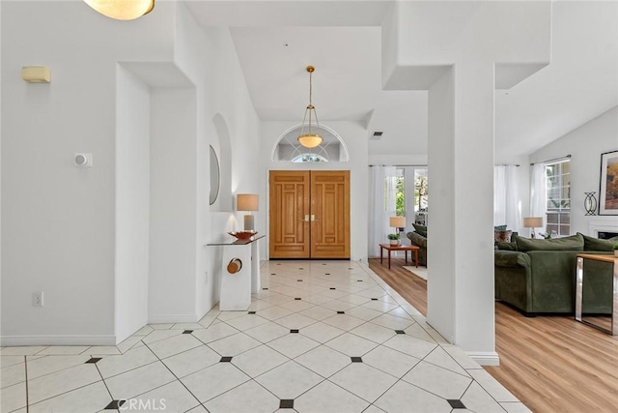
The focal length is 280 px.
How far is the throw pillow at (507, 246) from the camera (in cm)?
414.8
